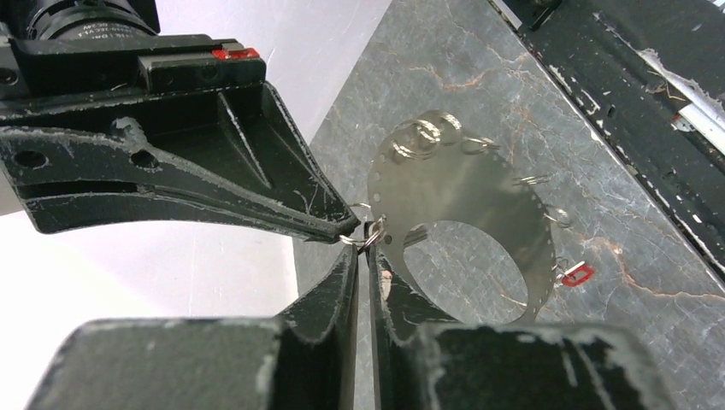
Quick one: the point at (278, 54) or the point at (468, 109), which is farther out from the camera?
The point at (278, 54).

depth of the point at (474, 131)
18.8 in.

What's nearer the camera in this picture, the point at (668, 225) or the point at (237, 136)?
The point at (237, 136).

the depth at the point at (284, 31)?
30.1 in.

